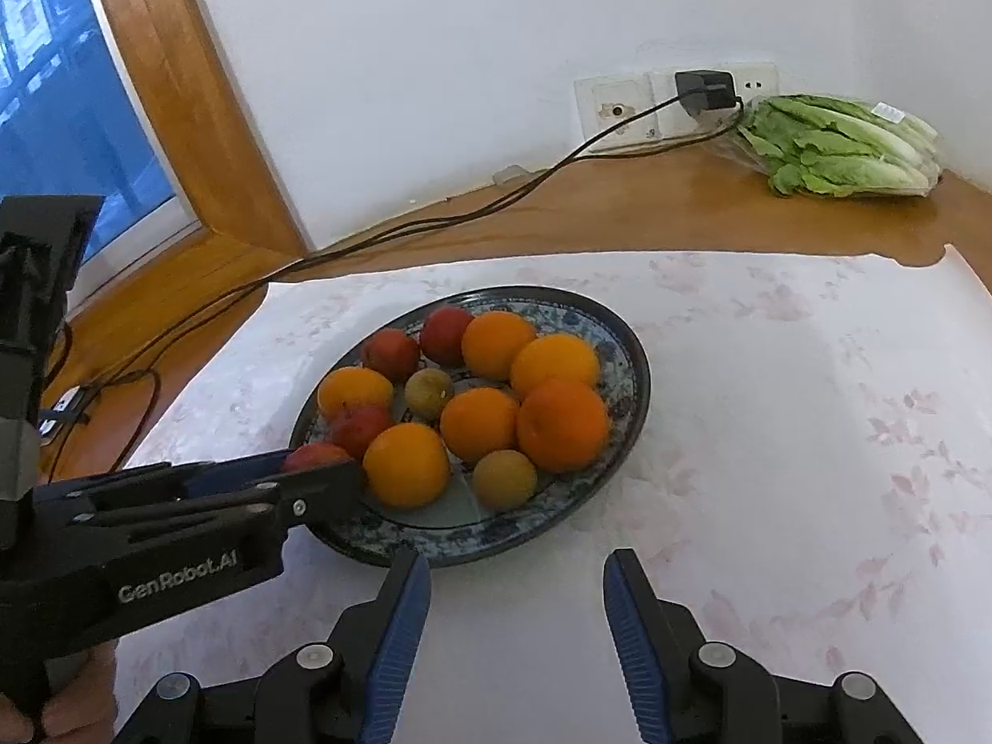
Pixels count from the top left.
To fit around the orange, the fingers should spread 3.5 centimetres.
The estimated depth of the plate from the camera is 20.4 centimetres.
